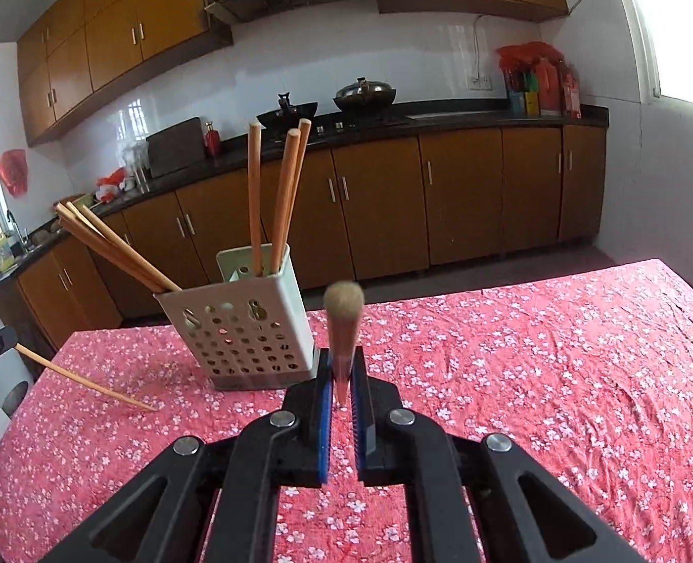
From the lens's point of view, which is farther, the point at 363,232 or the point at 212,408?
the point at 363,232

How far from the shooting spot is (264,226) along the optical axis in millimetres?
1422

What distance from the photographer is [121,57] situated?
3.399 ft

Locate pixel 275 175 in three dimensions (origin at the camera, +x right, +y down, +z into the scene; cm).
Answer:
(-31.0, -46.8, 129.5)

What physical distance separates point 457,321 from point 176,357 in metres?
0.39

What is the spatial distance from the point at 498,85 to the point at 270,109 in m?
1.46

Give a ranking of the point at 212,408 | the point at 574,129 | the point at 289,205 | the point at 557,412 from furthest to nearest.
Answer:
the point at 574,129 → the point at 212,408 → the point at 557,412 → the point at 289,205

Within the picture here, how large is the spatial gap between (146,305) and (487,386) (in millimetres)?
1927

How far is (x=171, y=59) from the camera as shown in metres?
1.25

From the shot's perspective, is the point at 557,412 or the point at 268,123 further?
the point at 268,123

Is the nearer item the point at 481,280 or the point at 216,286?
the point at 216,286

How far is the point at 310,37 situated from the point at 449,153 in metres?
1.09

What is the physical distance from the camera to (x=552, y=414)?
230 millimetres

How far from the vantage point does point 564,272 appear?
1396mm

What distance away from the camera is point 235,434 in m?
0.28

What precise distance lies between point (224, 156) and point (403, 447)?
5.854 ft

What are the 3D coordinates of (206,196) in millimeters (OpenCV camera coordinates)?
(-652, -397, 1317)

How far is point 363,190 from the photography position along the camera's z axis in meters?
1.35

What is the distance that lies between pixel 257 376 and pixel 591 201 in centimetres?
194.4

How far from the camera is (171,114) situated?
157.7 cm

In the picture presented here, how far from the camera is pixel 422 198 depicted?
4.528 feet

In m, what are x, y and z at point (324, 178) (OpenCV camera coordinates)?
(-0.094, -0.451, 1.313)

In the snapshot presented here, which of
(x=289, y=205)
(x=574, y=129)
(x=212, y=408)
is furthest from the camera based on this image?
(x=574, y=129)
